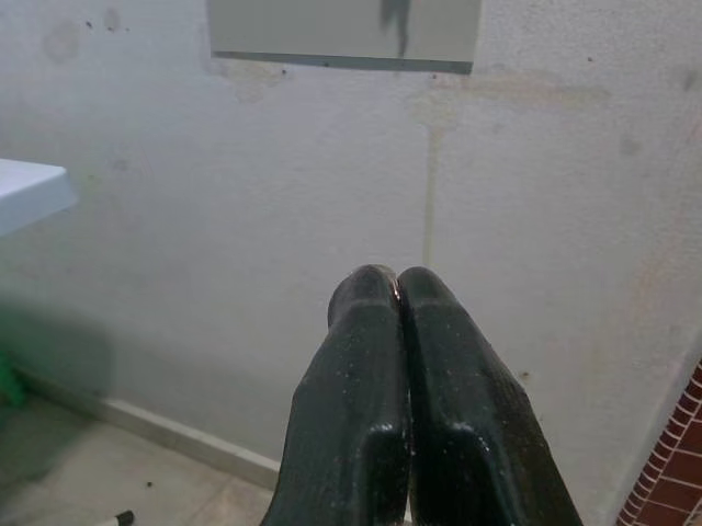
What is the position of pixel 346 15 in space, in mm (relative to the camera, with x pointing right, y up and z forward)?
(-8, 238, 432)

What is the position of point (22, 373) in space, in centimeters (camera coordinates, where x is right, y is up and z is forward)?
(-78.6, -27.5, 102.8)

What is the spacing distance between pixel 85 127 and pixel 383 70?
18.03 inches

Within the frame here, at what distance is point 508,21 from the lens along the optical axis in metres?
0.388

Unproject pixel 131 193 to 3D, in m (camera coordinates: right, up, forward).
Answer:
(-0.334, 0.095, 0.653)

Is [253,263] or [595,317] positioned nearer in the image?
[595,317]

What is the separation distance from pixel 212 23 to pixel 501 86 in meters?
0.323

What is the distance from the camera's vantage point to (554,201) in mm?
444

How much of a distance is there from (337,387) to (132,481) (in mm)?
1025

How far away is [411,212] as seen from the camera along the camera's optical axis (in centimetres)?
50.4

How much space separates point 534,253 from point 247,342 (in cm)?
46.0

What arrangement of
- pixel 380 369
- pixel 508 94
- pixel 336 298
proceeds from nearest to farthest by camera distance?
pixel 380 369, pixel 336 298, pixel 508 94

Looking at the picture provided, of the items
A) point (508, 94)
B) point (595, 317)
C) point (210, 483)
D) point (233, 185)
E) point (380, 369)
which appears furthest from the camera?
point (210, 483)

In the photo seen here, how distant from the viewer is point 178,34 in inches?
20.09

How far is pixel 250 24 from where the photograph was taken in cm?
47.2

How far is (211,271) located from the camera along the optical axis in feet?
2.182

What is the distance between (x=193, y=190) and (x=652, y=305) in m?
0.571

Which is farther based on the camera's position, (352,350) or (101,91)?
(101,91)

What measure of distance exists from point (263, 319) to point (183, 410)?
1.163 feet

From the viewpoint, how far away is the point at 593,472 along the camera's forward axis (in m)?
0.574

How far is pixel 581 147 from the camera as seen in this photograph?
1.354 ft

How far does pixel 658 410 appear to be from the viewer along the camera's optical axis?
50.0 cm

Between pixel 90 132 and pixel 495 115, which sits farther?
pixel 90 132
